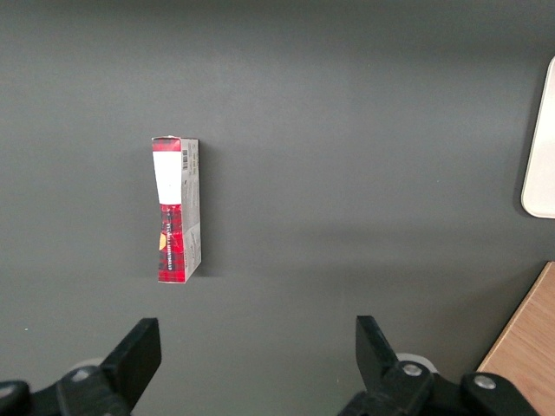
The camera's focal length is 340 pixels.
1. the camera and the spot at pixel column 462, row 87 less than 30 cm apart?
Nope.
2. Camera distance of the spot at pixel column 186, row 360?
Looking through the camera, the spot at pixel column 186, row 360 is about 60.8 cm away.
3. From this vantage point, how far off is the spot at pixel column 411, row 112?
In this image, the depth of the spot at pixel column 411, row 112 is roughly 51.2 cm.
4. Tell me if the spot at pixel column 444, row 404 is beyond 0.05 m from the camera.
Yep.
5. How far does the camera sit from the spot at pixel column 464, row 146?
In this image, the depth of the spot at pixel column 464, row 146 is roughly 52.4 cm.
